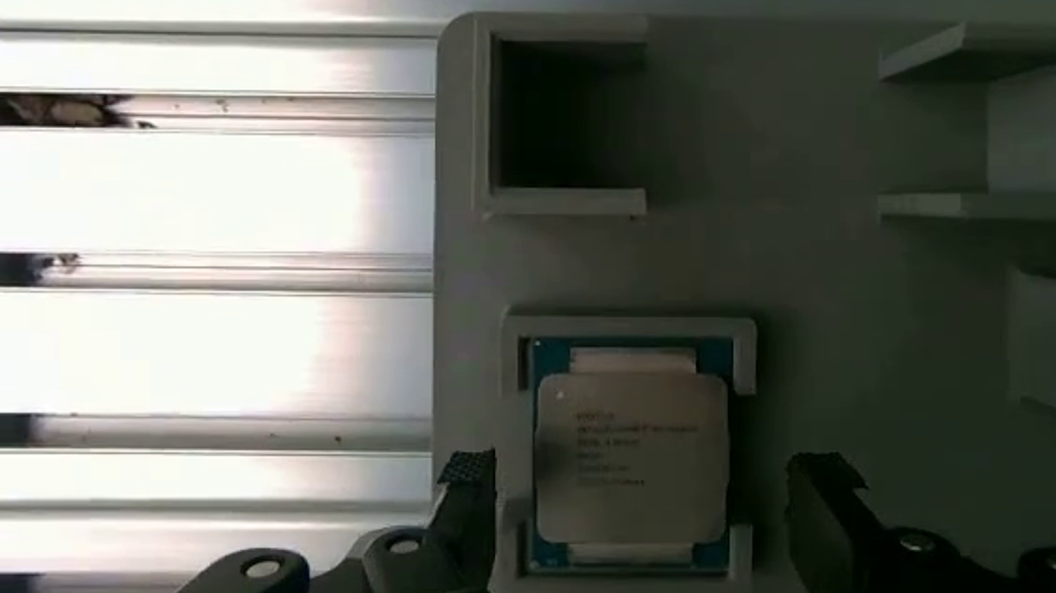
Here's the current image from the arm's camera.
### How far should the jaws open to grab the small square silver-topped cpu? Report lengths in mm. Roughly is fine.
43 millimetres.

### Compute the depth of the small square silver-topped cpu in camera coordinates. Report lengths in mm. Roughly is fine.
164 millimetres.

